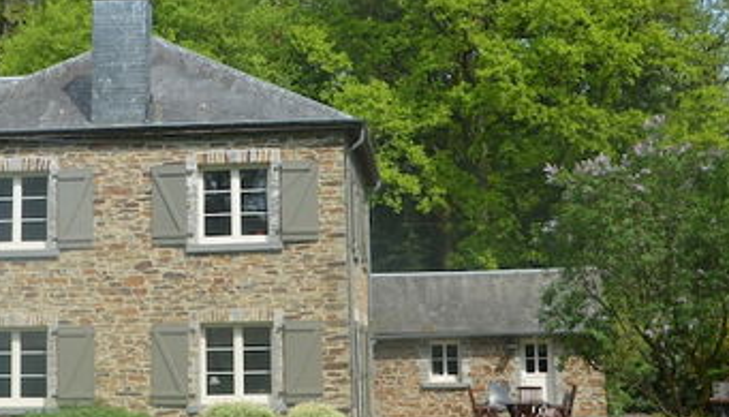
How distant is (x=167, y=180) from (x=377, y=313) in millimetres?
8925

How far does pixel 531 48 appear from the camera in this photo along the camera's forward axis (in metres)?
34.5

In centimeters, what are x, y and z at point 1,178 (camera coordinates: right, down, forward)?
(-609, -49, 2299)

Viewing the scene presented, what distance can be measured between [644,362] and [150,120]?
8652mm

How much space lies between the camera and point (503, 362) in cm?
3028

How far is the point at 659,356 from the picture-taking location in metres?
20.0

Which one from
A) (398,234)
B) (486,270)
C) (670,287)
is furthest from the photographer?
(398,234)

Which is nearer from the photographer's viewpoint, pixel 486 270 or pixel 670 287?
pixel 670 287

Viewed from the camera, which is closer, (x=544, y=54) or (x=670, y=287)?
(x=670, y=287)

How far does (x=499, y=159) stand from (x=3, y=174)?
1676cm

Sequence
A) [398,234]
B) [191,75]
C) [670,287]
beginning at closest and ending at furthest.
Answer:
[670,287]
[191,75]
[398,234]

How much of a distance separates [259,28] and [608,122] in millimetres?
9031

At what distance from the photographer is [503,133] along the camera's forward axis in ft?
120

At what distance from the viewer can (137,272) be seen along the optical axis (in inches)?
887

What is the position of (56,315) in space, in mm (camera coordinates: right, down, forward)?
(-5027, 1752, 22560)

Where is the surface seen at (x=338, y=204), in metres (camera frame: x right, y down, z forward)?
(-0.42, -0.07, 22.42)

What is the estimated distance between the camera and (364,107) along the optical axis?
1310 inches

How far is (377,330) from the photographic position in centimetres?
2978

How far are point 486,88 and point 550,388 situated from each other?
7932mm

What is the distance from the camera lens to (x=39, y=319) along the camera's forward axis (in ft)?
74.0

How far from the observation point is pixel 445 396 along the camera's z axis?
30331 mm

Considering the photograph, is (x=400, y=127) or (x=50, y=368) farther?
(x=400, y=127)

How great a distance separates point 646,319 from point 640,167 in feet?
7.00
